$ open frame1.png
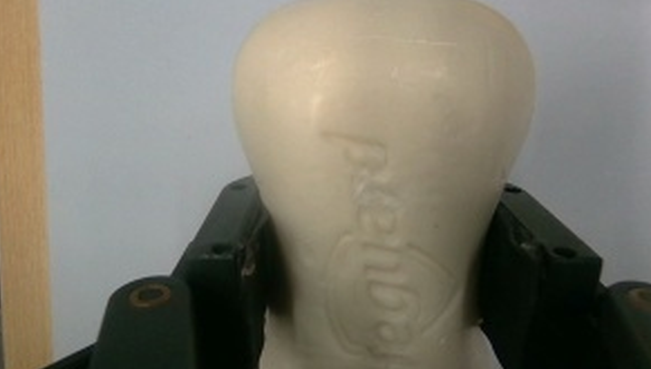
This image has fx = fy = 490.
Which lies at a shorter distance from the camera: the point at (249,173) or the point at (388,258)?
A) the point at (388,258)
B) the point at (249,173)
A
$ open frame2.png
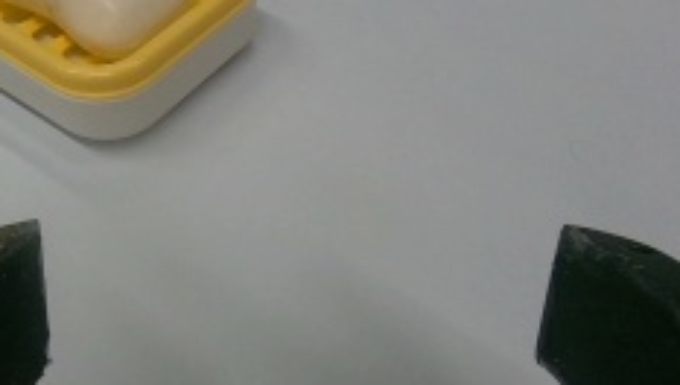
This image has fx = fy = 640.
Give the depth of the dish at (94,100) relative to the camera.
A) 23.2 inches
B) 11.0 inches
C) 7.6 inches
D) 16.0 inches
C
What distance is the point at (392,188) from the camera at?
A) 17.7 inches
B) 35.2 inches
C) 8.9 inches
C
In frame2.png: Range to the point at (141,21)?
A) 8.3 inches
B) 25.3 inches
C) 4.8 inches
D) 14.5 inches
A
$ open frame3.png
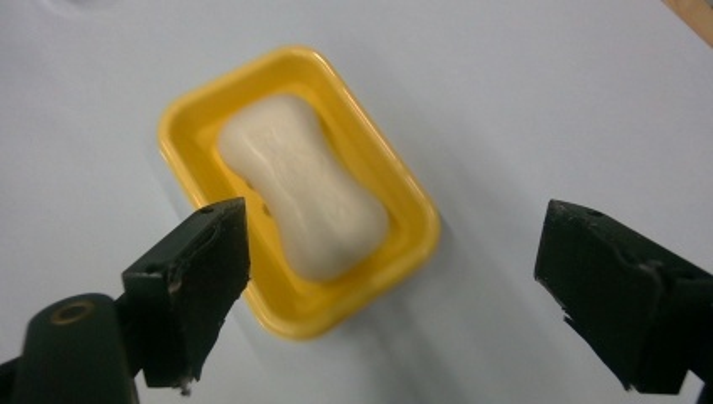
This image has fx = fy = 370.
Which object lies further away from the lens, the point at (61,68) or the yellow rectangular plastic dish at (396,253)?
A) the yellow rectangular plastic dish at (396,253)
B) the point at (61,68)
B
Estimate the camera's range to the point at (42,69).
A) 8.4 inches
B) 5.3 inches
A
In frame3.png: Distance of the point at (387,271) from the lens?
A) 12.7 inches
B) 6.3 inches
B
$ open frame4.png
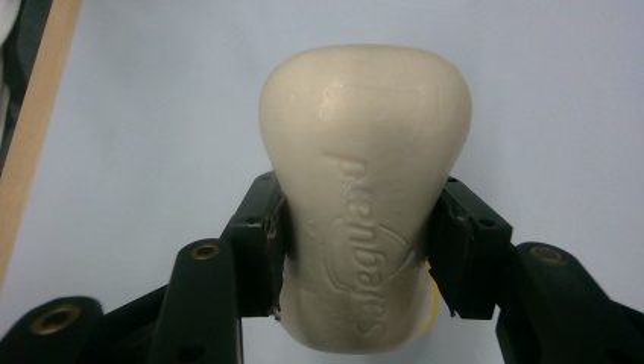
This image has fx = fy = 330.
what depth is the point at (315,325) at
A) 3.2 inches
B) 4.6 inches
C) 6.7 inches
A
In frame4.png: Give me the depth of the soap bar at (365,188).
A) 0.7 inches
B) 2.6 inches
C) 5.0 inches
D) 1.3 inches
B
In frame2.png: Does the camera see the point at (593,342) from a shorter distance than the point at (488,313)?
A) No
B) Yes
B
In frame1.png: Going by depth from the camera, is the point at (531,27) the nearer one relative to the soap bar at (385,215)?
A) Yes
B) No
B
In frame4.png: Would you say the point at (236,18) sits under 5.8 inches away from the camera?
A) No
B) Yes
A
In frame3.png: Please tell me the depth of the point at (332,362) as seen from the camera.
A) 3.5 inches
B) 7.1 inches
B
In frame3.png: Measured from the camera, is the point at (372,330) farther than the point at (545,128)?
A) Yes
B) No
B
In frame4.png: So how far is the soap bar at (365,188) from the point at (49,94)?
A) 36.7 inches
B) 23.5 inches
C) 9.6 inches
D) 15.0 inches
C
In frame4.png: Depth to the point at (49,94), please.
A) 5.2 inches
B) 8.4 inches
B
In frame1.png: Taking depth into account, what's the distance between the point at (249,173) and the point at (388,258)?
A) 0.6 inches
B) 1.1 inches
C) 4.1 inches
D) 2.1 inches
C
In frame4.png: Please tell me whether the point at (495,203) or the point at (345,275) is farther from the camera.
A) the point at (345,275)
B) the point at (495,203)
B
